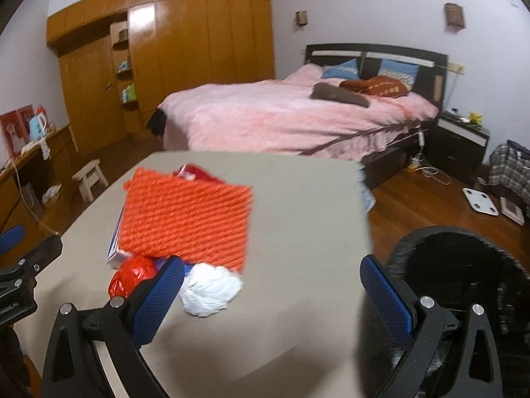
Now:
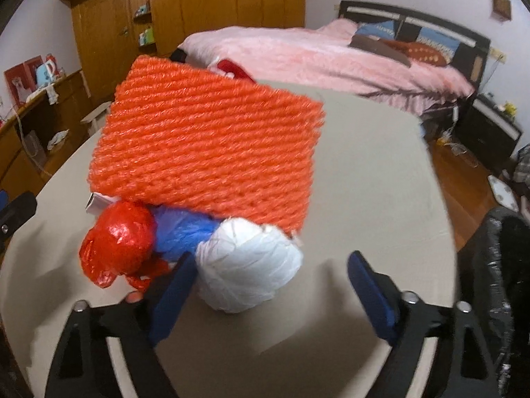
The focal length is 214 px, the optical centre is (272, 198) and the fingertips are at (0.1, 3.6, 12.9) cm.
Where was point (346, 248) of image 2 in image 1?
[275, 277]
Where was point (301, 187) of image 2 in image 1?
[240, 243]
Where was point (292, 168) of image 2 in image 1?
[233, 232]
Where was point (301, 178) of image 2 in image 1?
[240, 237]
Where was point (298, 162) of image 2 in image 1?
[237, 228]
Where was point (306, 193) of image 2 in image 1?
[243, 246]
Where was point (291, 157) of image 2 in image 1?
[232, 226]
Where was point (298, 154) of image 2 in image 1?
[237, 223]
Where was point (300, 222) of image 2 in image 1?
[240, 264]
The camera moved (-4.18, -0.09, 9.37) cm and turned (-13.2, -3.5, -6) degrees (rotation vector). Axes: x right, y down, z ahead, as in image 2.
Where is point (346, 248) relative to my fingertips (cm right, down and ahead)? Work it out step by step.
In image 1: (275, 277)
Lens distortion: small
With the camera's turn undone = (275, 277) rotated by (13.2, 3.5, 6) degrees = (282, 225)
Shift in x = 282 - 346 = -64 px
Pixels from centre = 282 - 272 = 10 px
Depth = (focal length · move right - pixels from centre · move ahead) / shift = (214 · (-4.18) - 10 · 9.37) / (-64) = (-894.52 - 93.7) / (-64) = -988.22 / (-64) = 15.4 cm
Right of the camera ≈ 5.7 cm
Down from the camera ≈ 3.8 cm
Offset = (right, down, depth) - fingertips = (5.7, 3.8, 15.4) - (0.1, 3.6, 12.9) = (5.6, 0.2, 2.5) cm
Between the fingers? no
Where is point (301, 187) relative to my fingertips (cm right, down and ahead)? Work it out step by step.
In image 1: (240, 243)
Lens distortion: small
With the camera's turn undone = (240, 243) rotated by (13.2, 3.5, 6) degrees = (252, 190)
Shift in x = 252 - 301 = -49 px
Pixels from centre = 252 - 272 = -20 px
Depth = (focal length · move right - pixels from centre · move ahead) / shift = (214 · (-4.18) - (-20) · 9.37) / (-49) = (-894.52 - (-187.4)) / (-49) = -707.12 / (-49) = 14.4 cm
Right of the camera = (x - centre x) · depth / focal length = (301 - 272) · 14.4 / 214 = 2.0 cm
Down from the camera = (y - centre y) · depth / focal length = (187 - 198) · 14.4 / 214 = -0.7 cm
Offset = (right, down, depth) - fingertips = (2.0, -0.7, 14.4) - (0.1, 3.6, 12.9) = (1.9, -4.3, 1.5) cm
Between the fingers? no
